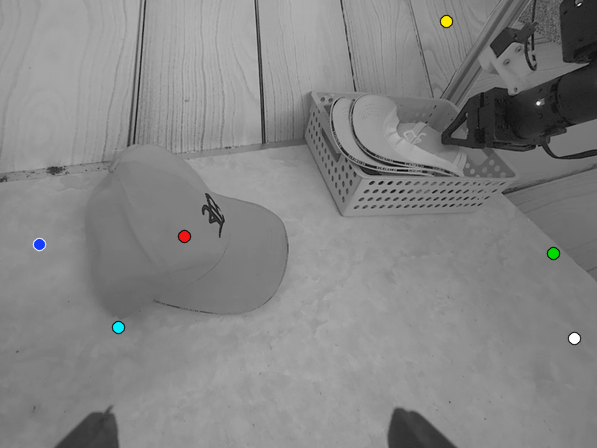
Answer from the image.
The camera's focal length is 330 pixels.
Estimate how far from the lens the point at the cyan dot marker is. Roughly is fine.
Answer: 12 inches
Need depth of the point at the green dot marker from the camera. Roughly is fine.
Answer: 24 inches
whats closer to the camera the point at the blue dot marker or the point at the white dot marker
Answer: The point at the blue dot marker
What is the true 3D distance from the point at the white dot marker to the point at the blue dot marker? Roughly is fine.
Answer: 27 inches
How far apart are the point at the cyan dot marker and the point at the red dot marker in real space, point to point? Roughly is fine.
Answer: 4 inches
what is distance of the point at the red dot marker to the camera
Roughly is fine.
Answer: 12 inches
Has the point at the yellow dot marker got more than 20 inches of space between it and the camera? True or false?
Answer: True
